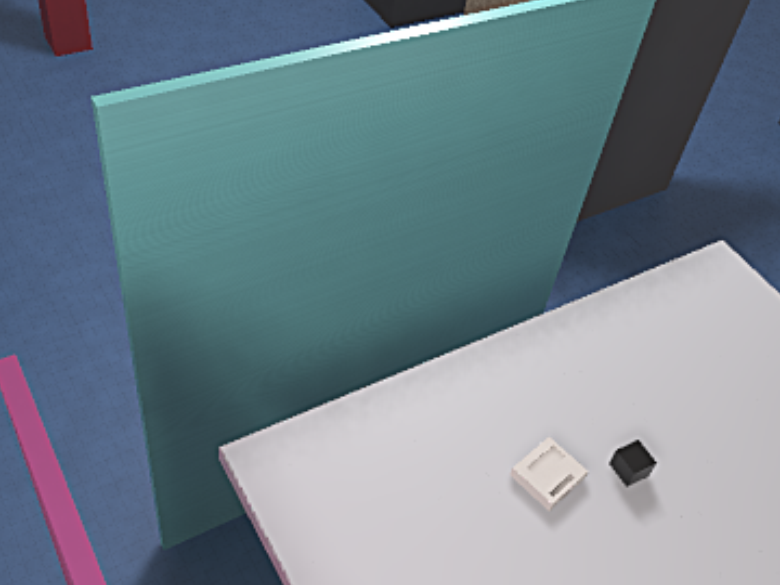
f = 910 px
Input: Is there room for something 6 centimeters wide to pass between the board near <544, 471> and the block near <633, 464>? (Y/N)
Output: N
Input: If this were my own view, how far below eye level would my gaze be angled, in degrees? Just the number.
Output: 48
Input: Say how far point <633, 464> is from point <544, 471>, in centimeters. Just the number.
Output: 11
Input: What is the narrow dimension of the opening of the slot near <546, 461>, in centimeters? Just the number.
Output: 2
